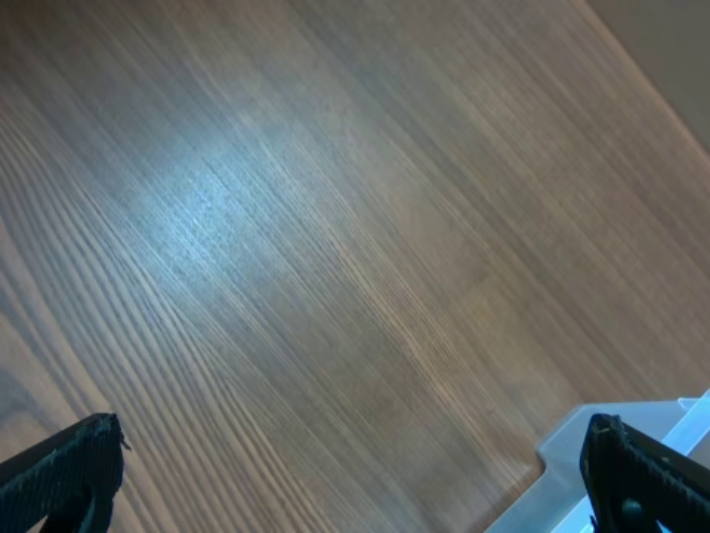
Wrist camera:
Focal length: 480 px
Which lies at a shorter distance from the camera: pixel [700, 150] or pixel [184, 507]?
Answer: pixel [184, 507]
Which lies at a shorter distance from the camera: pixel [604, 487] or pixel [269, 474]?
Answer: pixel [604, 487]
Which lies at a shorter distance from the camera: pixel [658, 477] or pixel [342, 319]?
Answer: pixel [658, 477]
From this vantage point, how far off is pixel [315, 102]? (in cm)
Answer: 40.7
Pixel [315, 102] and pixel [269, 474]: distance? (in cm)
Answer: 29.5
